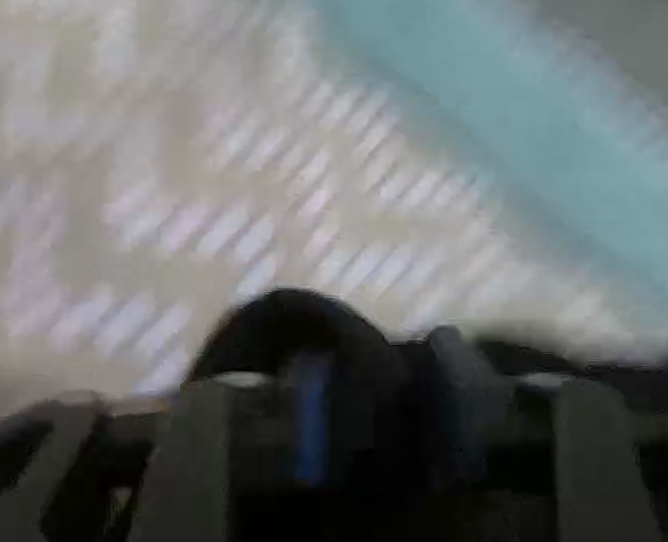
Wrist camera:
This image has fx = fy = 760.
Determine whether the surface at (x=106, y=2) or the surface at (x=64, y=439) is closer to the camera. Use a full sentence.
Between the surface at (x=106, y=2) and the surface at (x=64, y=439), the lens is nearest to the surface at (x=64, y=439).
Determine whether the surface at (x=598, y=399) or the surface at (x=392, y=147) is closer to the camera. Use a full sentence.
Between the surface at (x=598, y=399) and the surface at (x=392, y=147), the lens is nearest to the surface at (x=598, y=399).
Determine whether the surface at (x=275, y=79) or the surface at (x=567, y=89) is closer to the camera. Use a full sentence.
Between the surface at (x=275, y=79) and the surface at (x=567, y=89), the lens is nearest to the surface at (x=275, y=79).
